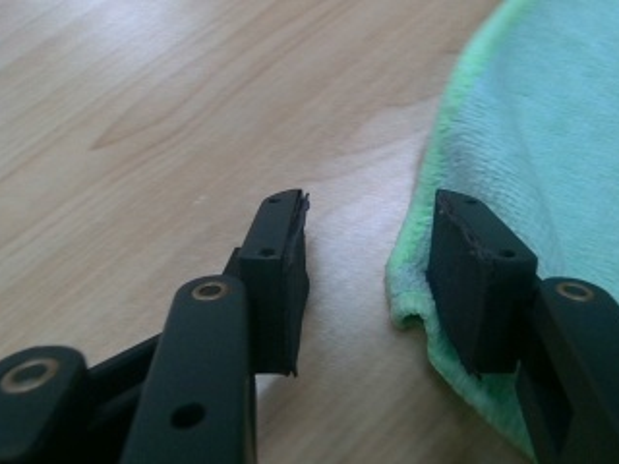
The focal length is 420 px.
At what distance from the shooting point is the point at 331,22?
143 millimetres

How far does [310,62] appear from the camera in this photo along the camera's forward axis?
13.8 cm

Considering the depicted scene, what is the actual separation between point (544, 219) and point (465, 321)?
44 mm

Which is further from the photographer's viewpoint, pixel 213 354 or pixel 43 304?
pixel 43 304

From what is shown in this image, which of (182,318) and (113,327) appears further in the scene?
(113,327)

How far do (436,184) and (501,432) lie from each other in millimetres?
60

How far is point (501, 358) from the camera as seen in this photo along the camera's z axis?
75 mm

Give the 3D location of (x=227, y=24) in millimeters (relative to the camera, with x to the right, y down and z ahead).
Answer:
(-28, -71, 146)

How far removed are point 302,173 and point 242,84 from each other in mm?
38

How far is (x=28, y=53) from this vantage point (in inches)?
5.82

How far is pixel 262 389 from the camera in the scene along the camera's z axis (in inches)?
4.07

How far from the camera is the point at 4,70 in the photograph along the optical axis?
0.146m

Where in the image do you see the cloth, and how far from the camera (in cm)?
(610,145), 11.9 cm

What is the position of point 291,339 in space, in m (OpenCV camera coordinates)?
(-0.003, 0.020, 0.080)

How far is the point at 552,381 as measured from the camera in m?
0.066

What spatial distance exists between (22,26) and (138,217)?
89 millimetres

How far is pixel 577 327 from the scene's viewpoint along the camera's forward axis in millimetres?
60

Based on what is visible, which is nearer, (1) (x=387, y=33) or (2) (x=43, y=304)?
(2) (x=43, y=304)
